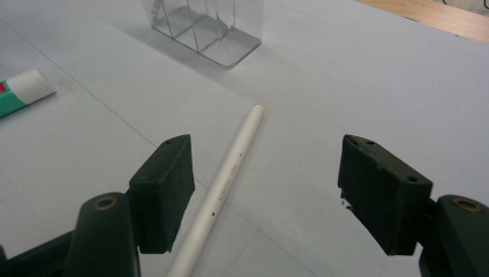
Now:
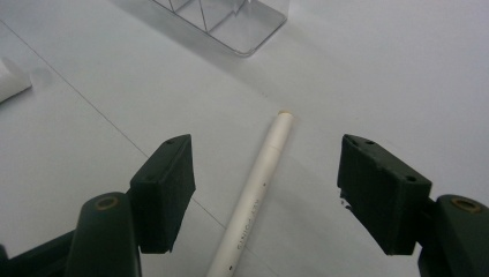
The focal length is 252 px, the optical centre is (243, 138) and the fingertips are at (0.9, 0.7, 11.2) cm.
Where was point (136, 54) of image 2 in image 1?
[142, 68]
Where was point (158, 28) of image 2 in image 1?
[160, 49]
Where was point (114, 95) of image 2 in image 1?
[123, 97]
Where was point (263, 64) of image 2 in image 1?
[242, 73]
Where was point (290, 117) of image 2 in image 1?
[261, 107]
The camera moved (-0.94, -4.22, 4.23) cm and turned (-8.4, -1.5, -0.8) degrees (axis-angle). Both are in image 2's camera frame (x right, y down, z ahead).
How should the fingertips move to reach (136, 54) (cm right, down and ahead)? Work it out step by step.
In image 1: (142, 68)
Lens distortion: small
Without the rotation = (142, 68) rotated by (8.4, 1.5, 0.8) degrees = (146, 26)
Parallax in y = 26 − 54 = -28 px
Pixels from centre = 26 − 138 = -112 px
Depth = (focal length × move down − pixels from centre × move ahead) / parallax = (252 × (-4.22) − (-112) × 4.23) / (-28) = (-1063.44 − (-473.76)) / (-28) = -589.68 / (-28) = 21.1 cm
Right of the camera = (x − centre x) × depth / focal length = (136 − 243) × 21.1 / 252 = -9.0 cm
Down from the camera = (y − centre y) × depth / focal length = (54 − 138) × 21.1 / 252 = -7.0 cm
From the fingertips = (right, down, depth) − fingertips = (-9.0, -7.0, 21.1) − (0.9, 0.7, 11.2) = (-9.9, -7.7, 9.9) cm
Is that point where the fingertips would close? no
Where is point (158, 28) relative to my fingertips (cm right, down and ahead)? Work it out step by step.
In image 1: (160, 49)
Lens distortion: small
Without the rotation = (160, 49) rotated by (8.4, 1.5, 0.8) degrees = (164, 5)
Parallax in y = 5 − 28 = -23 px
Pixels from centre = 5 − 138 = -133 px
Depth = (focal length × move down − pixels from centre × move ahead) / parallax = (252 × (-4.22) − (-133) × 4.23) / (-23) = (-1063.44 − (-562.59)) / (-23) = -500.85 / (-23) = 21.8 cm
Right of the camera = (x − centre x) × depth / focal length = (158 − 243) × 21.8 / 252 = -7.4 cm
Down from the camera = (y − centre y) × depth / focal length = (28 − 138) × 21.8 / 252 = -9.5 cm
From the fingertips = (right, down, depth) − fingertips = (-7.4, -9.5, 21.8) − (0.9, 0.7, 11.2) = (-8.3, -10.2, 10.6) cm
Is that point where the fingertips would close? no
